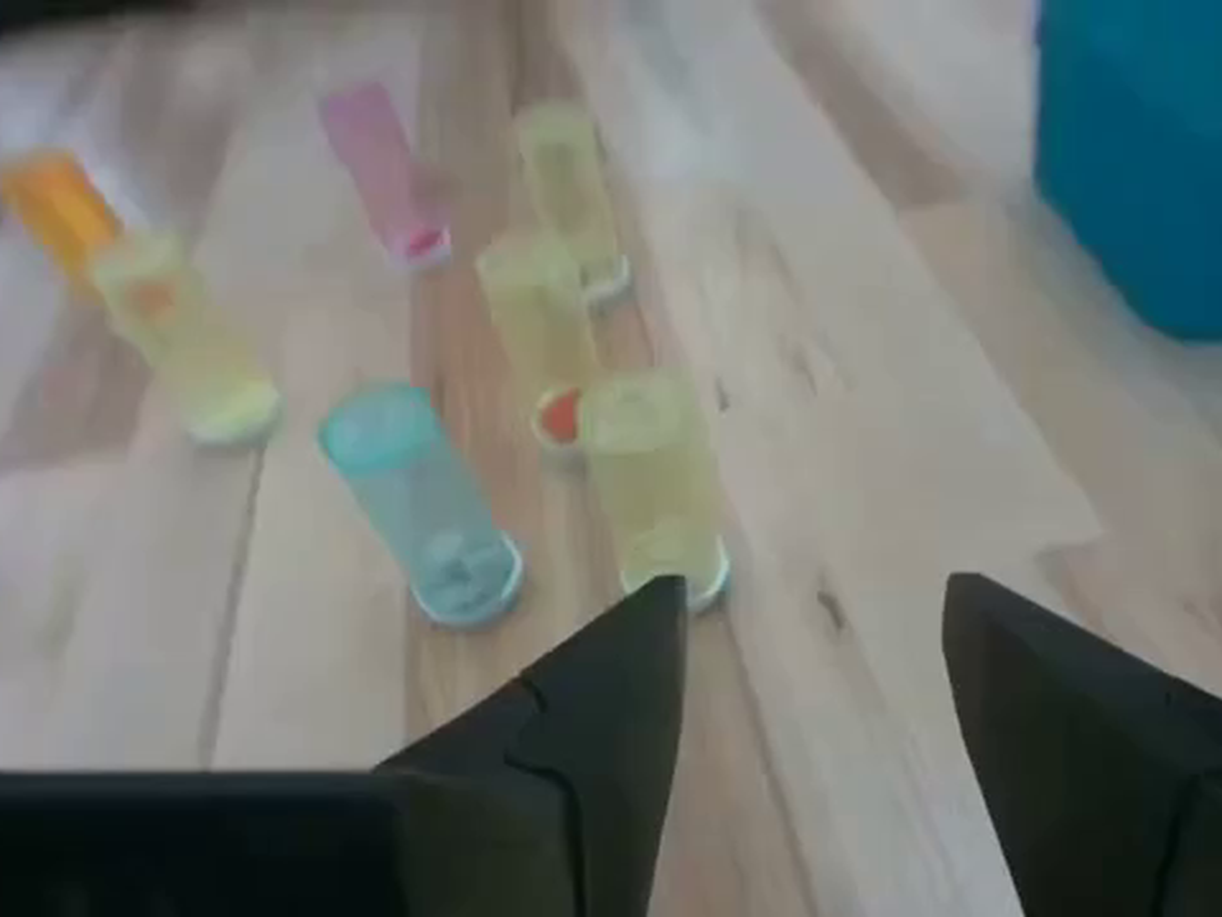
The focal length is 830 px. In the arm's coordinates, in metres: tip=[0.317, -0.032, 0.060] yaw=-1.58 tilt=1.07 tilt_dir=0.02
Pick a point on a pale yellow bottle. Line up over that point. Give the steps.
Pale yellow bottle: at (166, 319)
Spot straight below the gripper: (811, 807)
Offset right in the image ≈ -0.166 m
Offset up in the image ≈ 0.113 m
Image right, in the arm's axes = (cos(yaw), sin(yaw)) = (cos(-1.58), sin(-1.58)) = (-0.009, -1.000)
Image up, in the arm's axes = (-sin(yaw), cos(yaw)) = (1.000, -0.009)
Move = offset right × image right + offset up × image up = -0.166 × (-0.009, -1.000) + 0.113 × (1.000, -0.009) = (0.114, 0.165) m
Goal = tip + move = (0.317, -0.032) + (0.114, 0.165) = (0.431, 0.133) m
Length of the move = √(0.114² + 0.165²) = 0.201 m
Lined up before the move (within 0.02 m)? 0.201 ≥ 0.02, so no
